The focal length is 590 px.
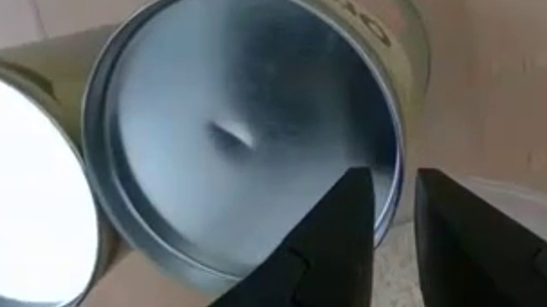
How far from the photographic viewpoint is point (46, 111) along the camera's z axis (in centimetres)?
13.1

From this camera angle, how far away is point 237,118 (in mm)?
121

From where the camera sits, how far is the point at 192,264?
5.20 inches

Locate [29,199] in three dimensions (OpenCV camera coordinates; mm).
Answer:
(-56, 10, 144)

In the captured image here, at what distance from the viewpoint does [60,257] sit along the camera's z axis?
0.482ft

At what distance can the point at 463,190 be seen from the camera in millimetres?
90

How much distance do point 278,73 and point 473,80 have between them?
0.10 m

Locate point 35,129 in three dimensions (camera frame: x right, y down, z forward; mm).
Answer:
(-52, -6, 136)

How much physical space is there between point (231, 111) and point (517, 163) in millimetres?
121

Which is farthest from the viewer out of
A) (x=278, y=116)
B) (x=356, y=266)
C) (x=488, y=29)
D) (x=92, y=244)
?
(x=488, y=29)

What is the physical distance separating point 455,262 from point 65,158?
0.292 feet

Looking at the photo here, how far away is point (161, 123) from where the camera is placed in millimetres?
125

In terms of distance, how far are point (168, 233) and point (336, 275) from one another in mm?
73

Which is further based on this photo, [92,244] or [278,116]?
[92,244]

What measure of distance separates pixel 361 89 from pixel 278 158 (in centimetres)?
2.2

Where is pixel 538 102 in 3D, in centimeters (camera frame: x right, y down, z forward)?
(9.0, -1.7, 18.8)

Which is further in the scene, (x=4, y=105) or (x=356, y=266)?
(x=4, y=105)

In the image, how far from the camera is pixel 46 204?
0.468 feet

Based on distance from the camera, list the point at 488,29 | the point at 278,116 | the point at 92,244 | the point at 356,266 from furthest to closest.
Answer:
1. the point at 488,29
2. the point at 92,244
3. the point at 278,116
4. the point at 356,266

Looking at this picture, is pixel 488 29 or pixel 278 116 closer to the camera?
pixel 278 116

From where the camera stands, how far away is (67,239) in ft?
0.47

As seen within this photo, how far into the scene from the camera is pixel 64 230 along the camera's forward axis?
14.3cm
